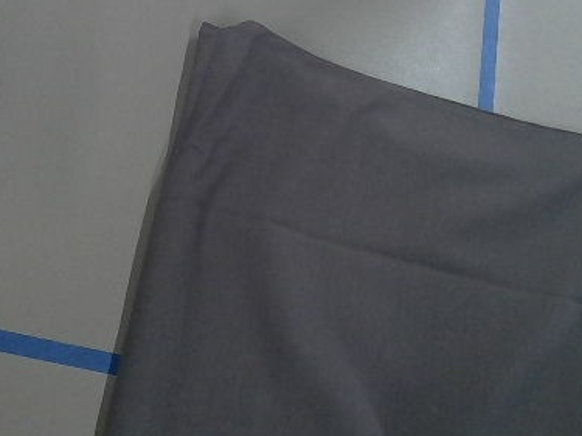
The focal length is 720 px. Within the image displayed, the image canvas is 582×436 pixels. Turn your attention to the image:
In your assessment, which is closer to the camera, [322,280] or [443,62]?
[322,280]

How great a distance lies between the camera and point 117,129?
38.3cm

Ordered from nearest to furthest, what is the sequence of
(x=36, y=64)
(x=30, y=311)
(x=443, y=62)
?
1. (x=30, y=311)
2. (x=36, y=64)
3. (x=443, y=62)

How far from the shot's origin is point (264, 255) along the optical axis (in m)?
0.388

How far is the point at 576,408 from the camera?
0.417m

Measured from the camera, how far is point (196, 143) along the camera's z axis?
392mm

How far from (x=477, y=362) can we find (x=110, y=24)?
0.274m

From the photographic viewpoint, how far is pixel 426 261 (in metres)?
0.413

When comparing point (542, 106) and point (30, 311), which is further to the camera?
point (542, 106)

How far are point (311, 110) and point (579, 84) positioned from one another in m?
0.180

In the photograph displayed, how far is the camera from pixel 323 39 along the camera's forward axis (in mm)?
430

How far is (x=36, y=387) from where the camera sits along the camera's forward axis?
0.344m

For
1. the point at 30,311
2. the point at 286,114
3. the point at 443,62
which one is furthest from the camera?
the point at 443,62

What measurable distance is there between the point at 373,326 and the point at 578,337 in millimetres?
121

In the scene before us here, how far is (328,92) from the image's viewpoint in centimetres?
42.1

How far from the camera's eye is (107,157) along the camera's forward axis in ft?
1.241

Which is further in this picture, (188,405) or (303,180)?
(303,180)

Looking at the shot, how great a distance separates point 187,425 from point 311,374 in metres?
0.068

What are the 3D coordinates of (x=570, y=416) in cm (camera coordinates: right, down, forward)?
(14.9, 10.6, 41.5)

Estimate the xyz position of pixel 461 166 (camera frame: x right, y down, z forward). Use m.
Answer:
(0.099, -0.030, 0.434)

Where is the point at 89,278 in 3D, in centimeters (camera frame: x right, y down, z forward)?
(-10.2, 3.1, 36.2)

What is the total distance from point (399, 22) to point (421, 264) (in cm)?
15.0

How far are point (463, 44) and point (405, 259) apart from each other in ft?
0.476
